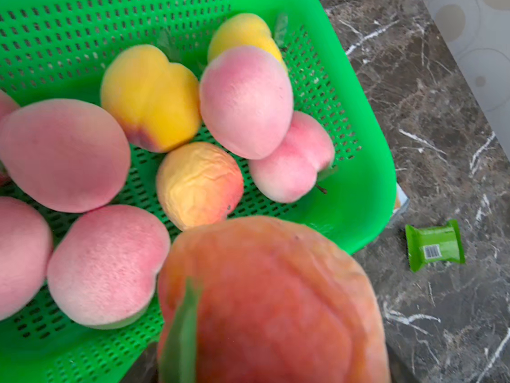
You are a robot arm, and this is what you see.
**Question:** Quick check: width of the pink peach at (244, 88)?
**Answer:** About 7 centimeters.

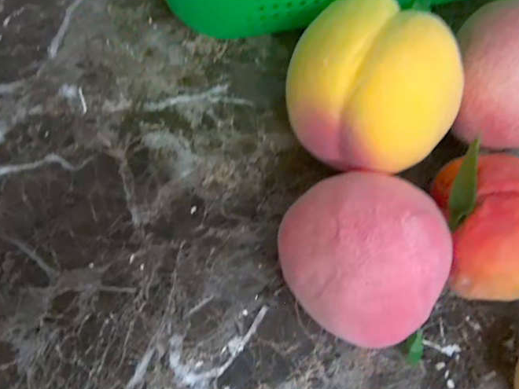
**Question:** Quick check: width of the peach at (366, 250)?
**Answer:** About 7 centimeters.

